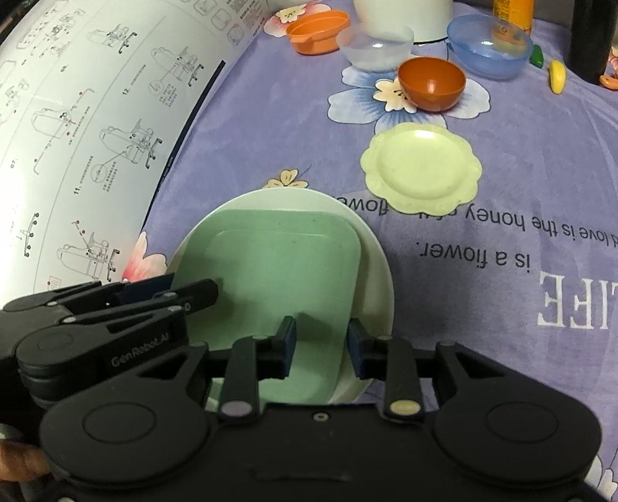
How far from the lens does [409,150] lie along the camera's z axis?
0.222m

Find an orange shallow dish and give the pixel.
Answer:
[317,30]

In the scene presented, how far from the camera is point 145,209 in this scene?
12.49 inches

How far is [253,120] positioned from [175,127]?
12.5 centimetres

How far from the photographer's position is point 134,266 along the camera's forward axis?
0.278 metres

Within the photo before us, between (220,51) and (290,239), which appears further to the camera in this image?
(220,51)

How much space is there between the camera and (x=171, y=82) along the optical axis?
11.91 inches

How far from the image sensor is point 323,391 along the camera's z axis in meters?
0.145

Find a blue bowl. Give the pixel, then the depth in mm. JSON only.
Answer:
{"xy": [488, 44], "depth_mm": 257}

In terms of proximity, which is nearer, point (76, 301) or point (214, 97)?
point (76, 301)

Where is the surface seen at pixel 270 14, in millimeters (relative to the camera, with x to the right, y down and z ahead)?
(-100, -493, 425)

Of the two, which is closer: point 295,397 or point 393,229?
point 295,397

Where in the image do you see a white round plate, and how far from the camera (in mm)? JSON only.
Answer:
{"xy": [379, 270], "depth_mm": 167}

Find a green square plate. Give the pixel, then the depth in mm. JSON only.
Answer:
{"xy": [278, 263], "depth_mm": 185}

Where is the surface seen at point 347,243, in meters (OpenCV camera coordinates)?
(0.017, -0.008, 0.174)

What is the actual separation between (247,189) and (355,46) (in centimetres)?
25.4

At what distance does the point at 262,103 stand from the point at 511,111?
282 mm

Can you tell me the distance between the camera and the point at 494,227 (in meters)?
0.183

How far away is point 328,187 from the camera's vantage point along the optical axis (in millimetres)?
235

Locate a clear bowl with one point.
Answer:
[372, 48]

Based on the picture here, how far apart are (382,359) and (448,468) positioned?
0.058 m

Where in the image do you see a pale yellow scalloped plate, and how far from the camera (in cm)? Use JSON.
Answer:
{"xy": [420, 167], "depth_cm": 21.4}

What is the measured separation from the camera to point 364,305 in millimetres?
161
